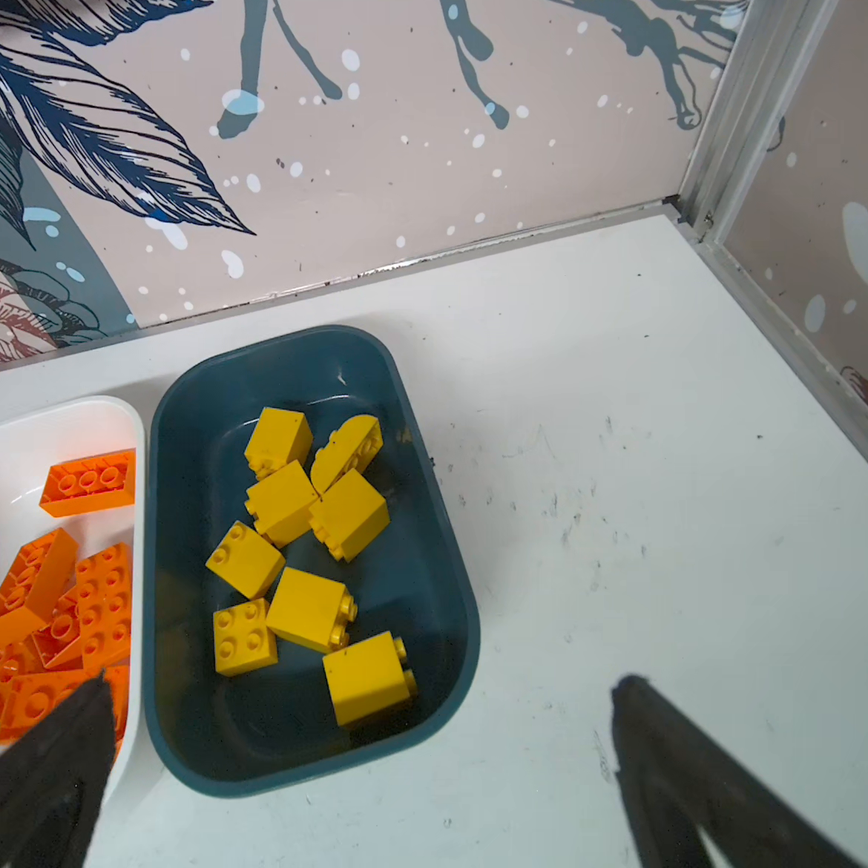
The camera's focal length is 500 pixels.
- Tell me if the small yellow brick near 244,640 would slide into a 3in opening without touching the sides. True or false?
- True.
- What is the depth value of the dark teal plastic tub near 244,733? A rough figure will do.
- 11in.
